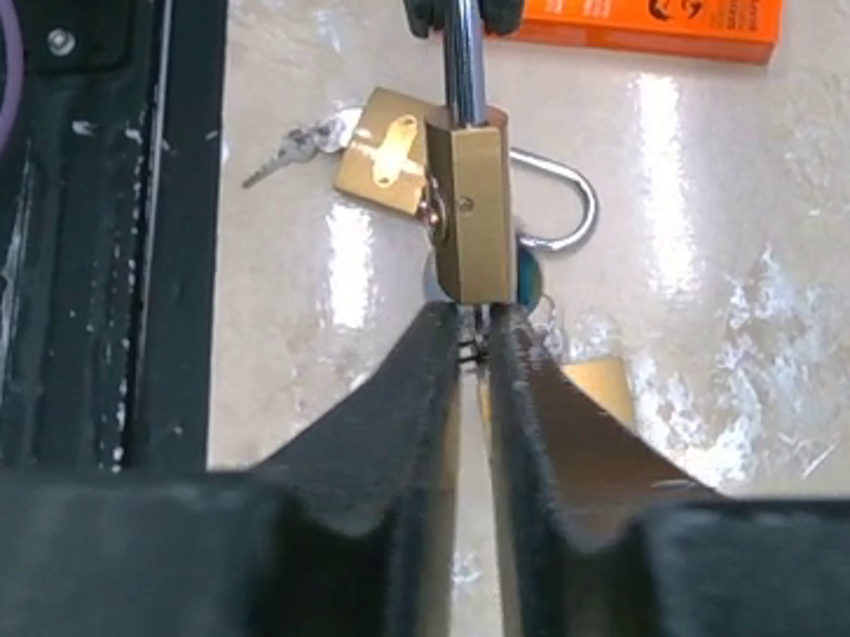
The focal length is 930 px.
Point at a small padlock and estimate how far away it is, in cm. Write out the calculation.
Location: (382, 167)
Edges: (373, 202), (409, 98)
Apparent span = √((409 - 373)² + (202 - 98)²) = 110 px
Actual span ≈ 5.6 cm
Depth = focal length × actual span / apparent span = 930 × 5.6 / 110 = 47.3 cm
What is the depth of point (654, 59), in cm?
46.8
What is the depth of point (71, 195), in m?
0.47
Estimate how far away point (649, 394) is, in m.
0.42
